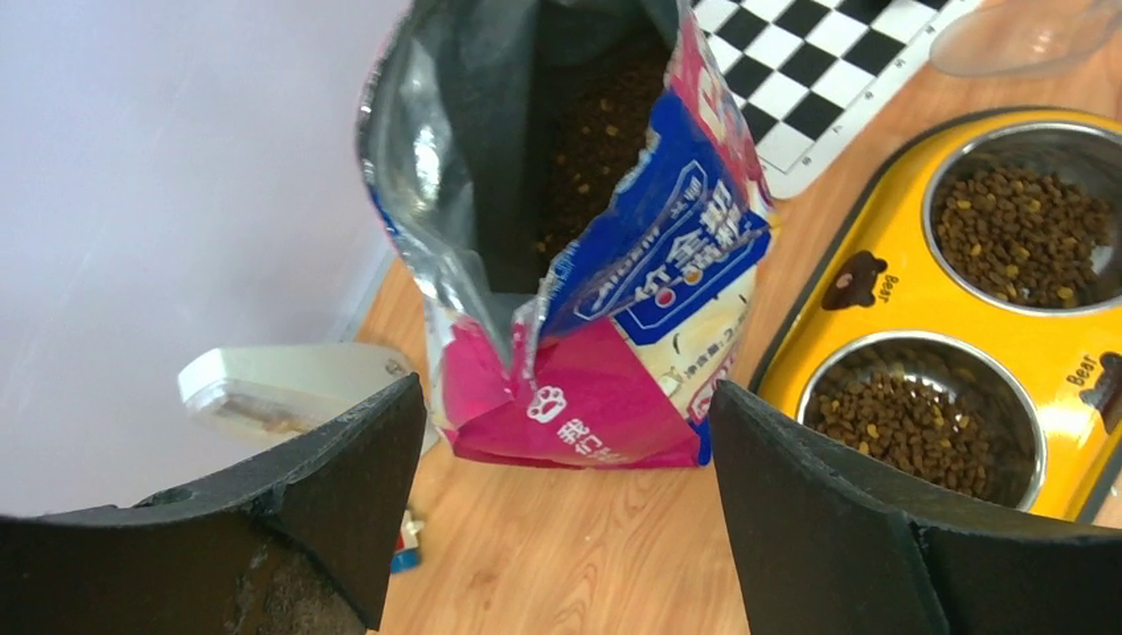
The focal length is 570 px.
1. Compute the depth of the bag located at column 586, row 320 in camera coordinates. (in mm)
227 mm, roughly.
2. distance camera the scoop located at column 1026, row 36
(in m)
Maybe 0.444 m.
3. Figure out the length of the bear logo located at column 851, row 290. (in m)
Around 0.044 m, longest side.
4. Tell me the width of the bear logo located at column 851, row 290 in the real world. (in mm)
30 mm or so.
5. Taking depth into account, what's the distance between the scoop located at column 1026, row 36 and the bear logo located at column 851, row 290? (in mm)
Close to 262 mm.
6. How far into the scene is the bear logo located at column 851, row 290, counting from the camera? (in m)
0.401 m.
